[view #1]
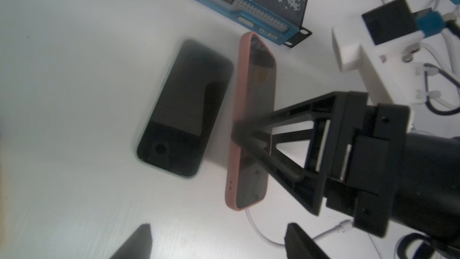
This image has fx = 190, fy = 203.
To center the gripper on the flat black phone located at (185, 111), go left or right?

left

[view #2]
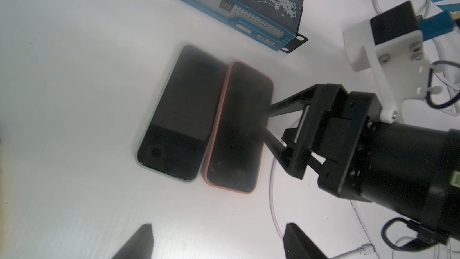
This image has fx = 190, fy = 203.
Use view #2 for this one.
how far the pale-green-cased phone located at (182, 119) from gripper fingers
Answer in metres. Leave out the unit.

0.141

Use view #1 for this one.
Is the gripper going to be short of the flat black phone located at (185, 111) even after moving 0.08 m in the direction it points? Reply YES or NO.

YES.

